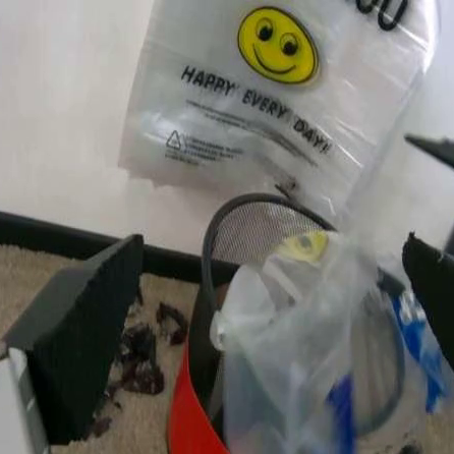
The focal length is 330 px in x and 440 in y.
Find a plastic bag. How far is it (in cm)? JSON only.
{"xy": [277, 94], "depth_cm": 43.9}
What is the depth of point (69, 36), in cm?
39.9
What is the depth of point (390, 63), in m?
0.382
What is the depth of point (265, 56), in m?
0.410
